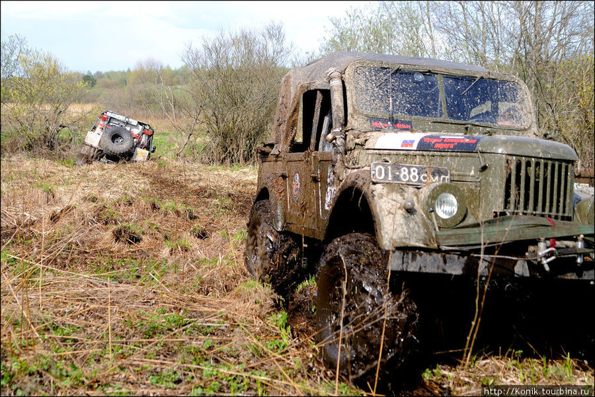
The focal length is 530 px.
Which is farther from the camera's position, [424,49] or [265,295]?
[424,49]

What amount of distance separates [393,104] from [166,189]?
24.6 feet

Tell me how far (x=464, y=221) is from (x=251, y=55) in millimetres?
15135

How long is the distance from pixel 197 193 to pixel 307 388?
823 cm

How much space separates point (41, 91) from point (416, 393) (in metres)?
15.1

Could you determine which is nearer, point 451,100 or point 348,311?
point 348,311

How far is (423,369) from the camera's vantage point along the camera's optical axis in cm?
388

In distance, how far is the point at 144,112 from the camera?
20.7 metres

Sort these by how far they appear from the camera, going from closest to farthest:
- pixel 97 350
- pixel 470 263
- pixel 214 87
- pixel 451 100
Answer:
pixel 470 263 < pixel 97 350 < pixel 451 100 < pixel 214 87

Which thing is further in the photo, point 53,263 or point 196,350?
point 53,263

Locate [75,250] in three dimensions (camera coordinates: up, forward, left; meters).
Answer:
(-0.66, 6.82, 2.85)

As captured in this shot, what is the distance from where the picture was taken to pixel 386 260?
3434 millimetres

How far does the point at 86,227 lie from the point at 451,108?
214 inches

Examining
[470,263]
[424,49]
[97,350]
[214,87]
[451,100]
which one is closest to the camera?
[470,263]

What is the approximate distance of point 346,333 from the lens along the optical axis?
12.0ft

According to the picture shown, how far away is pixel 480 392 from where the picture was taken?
3.56 metres

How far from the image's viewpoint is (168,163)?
15.4m

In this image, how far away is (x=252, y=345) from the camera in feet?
13.6

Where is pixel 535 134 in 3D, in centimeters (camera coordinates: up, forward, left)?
(60, 503, -225)

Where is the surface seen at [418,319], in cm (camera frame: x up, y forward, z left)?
(-77, 339, -77)

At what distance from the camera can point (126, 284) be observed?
5.68 m

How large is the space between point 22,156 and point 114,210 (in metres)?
3.58

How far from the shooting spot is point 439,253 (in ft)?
10.7
